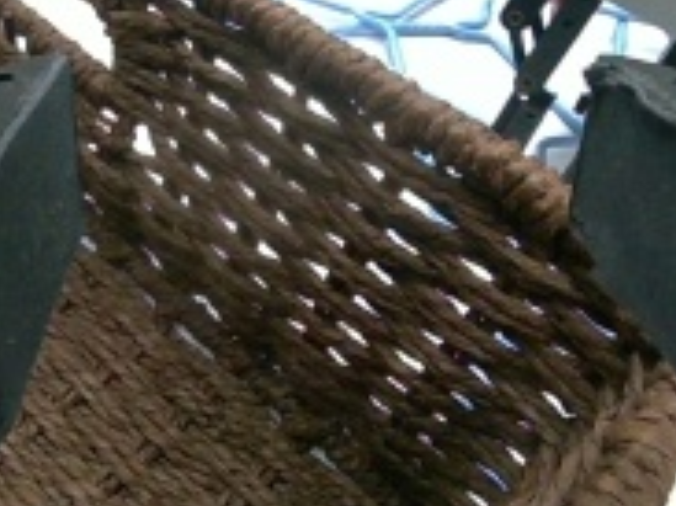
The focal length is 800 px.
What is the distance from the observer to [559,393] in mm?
153

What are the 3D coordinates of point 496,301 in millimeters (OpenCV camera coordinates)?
(29, 9, 153)

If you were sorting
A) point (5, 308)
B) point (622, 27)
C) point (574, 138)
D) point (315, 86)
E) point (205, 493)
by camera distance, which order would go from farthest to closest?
1. point (622, 27)
2. point (574, 138)
3. point (205, 493)
4. point (315, 86)
5. point (5, 308)

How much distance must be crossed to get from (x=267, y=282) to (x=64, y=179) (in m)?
0.097

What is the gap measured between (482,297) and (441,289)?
0.010 meters

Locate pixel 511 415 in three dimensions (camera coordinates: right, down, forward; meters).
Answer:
(0.034, 0.032, 0.166)

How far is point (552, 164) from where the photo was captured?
32.2 cm

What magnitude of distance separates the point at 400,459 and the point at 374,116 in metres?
0.092

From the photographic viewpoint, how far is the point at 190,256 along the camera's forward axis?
0.701ft

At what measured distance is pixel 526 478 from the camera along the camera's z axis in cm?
16.3

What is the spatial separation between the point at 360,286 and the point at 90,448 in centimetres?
9.0

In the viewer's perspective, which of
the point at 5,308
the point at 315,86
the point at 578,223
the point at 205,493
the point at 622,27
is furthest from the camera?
the point at 622,27

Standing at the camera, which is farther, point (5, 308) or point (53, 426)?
point (53, 426)

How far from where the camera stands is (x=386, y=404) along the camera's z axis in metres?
0.192

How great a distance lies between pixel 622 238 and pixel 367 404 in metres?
0.105

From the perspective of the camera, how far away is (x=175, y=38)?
0.183 meters

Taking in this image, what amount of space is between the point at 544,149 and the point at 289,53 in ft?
0.630

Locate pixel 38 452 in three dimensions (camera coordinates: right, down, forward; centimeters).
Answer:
(-7.8, 5.2, 20.8)

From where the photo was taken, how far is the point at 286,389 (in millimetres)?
227

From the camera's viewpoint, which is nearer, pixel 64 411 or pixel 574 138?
pixel 64 411

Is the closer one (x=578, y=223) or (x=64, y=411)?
(x=578, y=223)

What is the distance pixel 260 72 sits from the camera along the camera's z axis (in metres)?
0.170

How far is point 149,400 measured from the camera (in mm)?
222
